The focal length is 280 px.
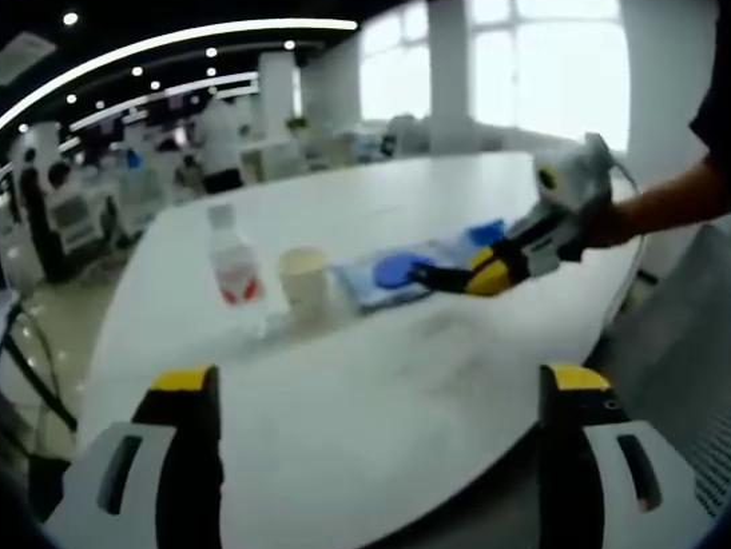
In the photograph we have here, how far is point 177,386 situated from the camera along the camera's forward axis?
7.6cm

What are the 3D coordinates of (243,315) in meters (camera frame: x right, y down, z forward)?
(-0.147, 0.052, 0.320)

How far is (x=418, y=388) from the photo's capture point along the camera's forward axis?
0.274 metres

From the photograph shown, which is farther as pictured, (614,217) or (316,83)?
(316,83)

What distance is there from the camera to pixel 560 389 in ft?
0.239

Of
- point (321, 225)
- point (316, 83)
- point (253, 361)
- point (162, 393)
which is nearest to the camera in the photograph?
point (162, 393)

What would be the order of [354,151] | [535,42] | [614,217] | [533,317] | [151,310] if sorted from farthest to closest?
[354,151], [535,42], [151,310], [533,317], [614,217]

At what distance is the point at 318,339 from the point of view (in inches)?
13.47

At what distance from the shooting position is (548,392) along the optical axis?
0.077 meters

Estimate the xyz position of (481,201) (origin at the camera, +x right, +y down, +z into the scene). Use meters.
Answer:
(0.345, -0.214, 0.773)

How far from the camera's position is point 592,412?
58mm

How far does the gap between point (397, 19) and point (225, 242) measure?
180.51 inches

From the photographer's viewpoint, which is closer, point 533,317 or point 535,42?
point 533,317

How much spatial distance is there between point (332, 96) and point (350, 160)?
3014mm

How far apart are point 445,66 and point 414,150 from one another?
1.388m

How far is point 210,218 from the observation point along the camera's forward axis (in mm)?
264

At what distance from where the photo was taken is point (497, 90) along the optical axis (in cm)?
220.3

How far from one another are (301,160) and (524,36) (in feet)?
9.087

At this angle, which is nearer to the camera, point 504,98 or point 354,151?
point 504,98

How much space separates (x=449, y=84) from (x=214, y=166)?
8.908 ft

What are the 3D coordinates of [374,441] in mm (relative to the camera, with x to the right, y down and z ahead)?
(7, 151, 224)

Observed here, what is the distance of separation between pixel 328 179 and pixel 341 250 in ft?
2.054

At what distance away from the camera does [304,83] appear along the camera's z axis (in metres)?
5.617
